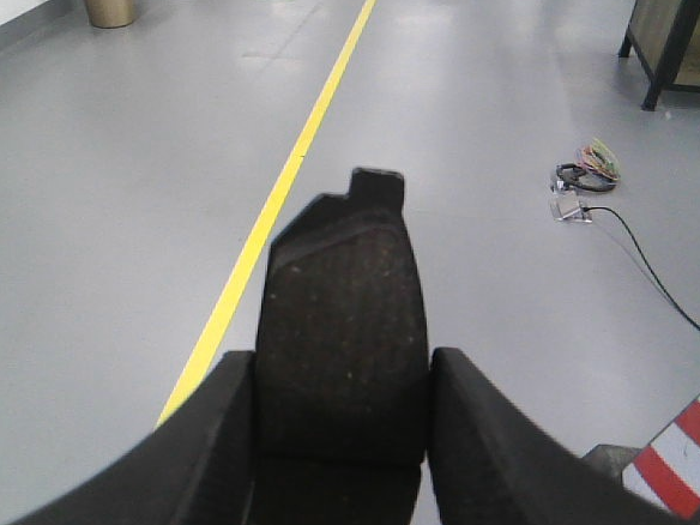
camera-nearest of the spot at (x=477, y=336) and the spot at (x=243, y=24) = the spot at (x=477, y=336)
which nearer the spot at (x=207, y=210) or the spot at (x=480, y=347) = the spot at (x=480, y=347)
the spot at (x=46, y=20) camera distance = 10.2ft
